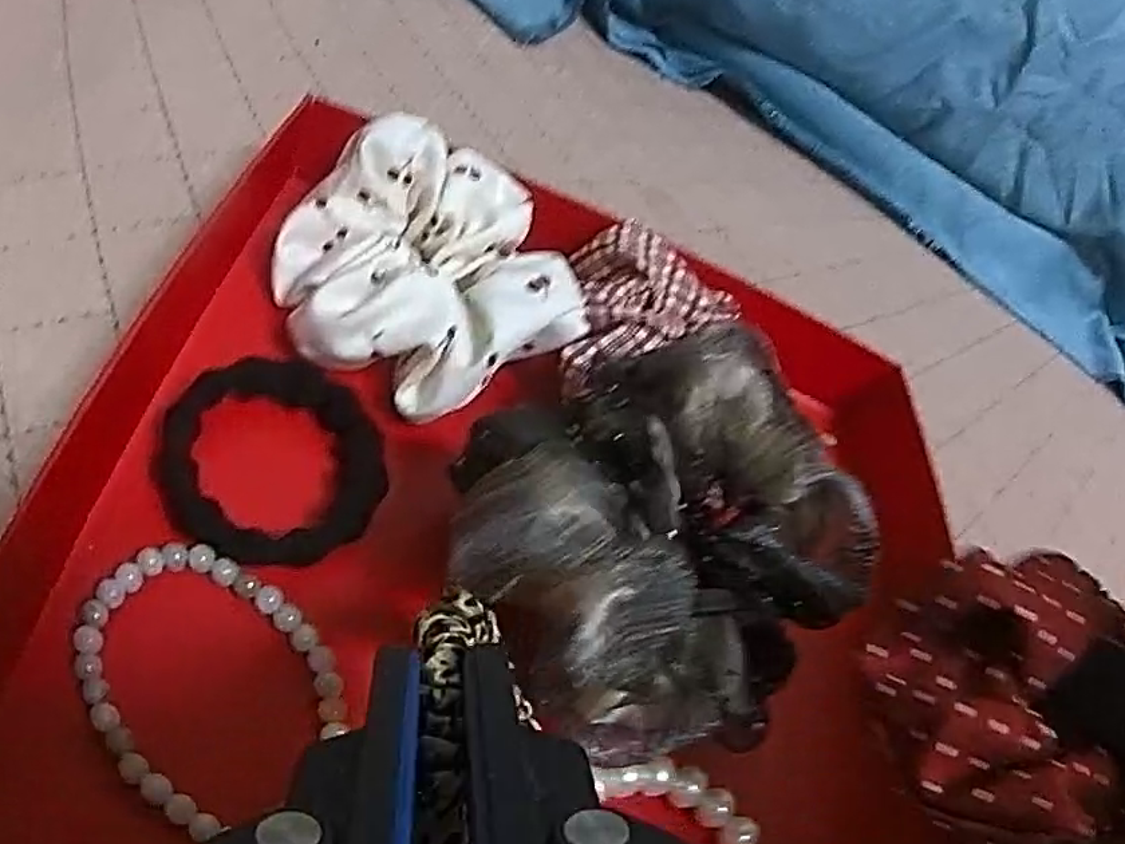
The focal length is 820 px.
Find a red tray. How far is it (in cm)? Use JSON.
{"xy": [0, 784], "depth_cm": 12.6}
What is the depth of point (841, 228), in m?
0.413
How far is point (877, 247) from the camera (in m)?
0.419
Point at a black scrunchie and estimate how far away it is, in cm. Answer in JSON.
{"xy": [261, 378], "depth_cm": 19.6}
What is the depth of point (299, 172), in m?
0.250
